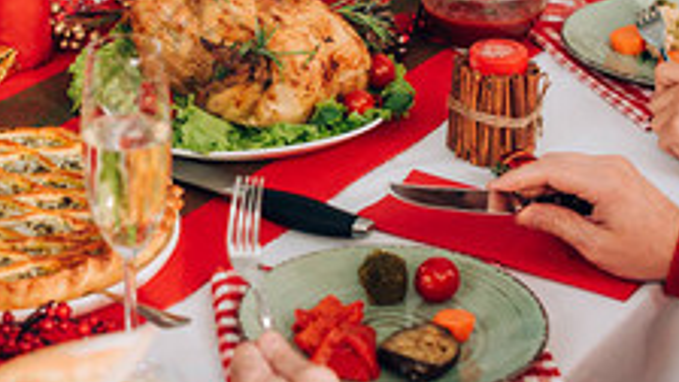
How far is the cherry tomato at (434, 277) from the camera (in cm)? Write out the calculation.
Endpoints: (437, 256), (437, 304)
True size: about 4.4 cm
Size in pixels = 304 - 256 = 48 px
Focal length: about 1430 px
Distance from the camera = focal length * true size / size in pixels = 1430 * 4.4 / 48 = 131.1 cm
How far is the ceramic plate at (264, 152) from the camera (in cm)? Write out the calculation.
Endpoints: (172, 154), (384, 122)
True size: about 23.9 cm
Size in pixels = sqrt((384 - 172)^2 + (154 - 122)^2) = 214 px
Distance from the camera = focal length * true size / size in pixels = 1430 * 23.9 / 214 = 159.7 cm
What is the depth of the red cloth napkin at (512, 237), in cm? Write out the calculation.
Endpoints: (370, 204), (639, 287)
True size: about 28.5 cm
Size in pixels = sqrt((639 - 370)^2 + (287 - 204)^2) = 282 px
Distance from the camera = focal length * true size / size in pixels = 1430 * 28.5 / 282 = 144.5 cm
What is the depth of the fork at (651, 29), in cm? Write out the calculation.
Endpoints: (650, 5), (662, 62)
True size: about 7.5 cm
Size in pixels = sqrt((662 - 650)^2 + (62 - 5)^2) = 58 px
Distance from the camera = focal length * true size / size in pixels = 1430 * 7.5 / 58 = 184.9 cm
